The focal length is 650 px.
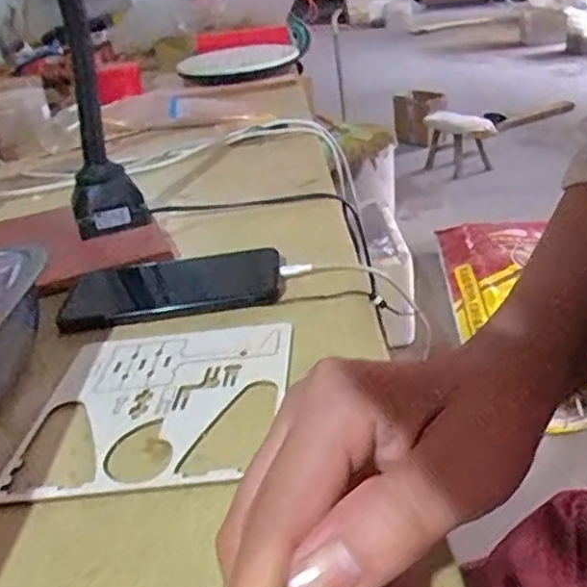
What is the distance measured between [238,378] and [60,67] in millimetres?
1271

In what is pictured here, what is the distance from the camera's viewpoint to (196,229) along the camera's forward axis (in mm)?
647

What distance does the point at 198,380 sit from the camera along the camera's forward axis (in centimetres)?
40.6

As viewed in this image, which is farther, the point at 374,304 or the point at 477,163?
the point at 477,163

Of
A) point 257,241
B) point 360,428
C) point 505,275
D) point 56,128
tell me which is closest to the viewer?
point 360,428

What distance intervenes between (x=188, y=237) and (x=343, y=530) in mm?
489

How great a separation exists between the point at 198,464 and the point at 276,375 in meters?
0.078

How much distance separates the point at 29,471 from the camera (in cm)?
35.9

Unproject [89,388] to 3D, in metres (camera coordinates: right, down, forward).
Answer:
(-0.124, 0.057, 0.416)

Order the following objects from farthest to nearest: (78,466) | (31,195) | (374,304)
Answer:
(31,195)
(374,304)
(78,466)

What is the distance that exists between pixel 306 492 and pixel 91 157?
0.500m

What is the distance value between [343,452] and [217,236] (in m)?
0.468

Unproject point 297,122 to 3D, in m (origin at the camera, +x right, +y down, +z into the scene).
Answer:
(0.006, -0.247, 0.919)

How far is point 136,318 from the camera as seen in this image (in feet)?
1.593

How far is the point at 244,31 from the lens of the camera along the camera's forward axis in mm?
1455

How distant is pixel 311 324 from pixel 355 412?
0.258 metres

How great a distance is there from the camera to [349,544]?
0.177m

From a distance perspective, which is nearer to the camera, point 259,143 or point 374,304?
point 374,304

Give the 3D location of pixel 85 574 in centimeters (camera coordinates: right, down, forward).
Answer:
(-8.8, 11.9, 29.7)

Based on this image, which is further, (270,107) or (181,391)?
(270,107)

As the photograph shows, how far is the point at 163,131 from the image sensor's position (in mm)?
1012

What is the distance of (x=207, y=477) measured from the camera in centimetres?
33.2

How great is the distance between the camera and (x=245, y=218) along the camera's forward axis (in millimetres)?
654
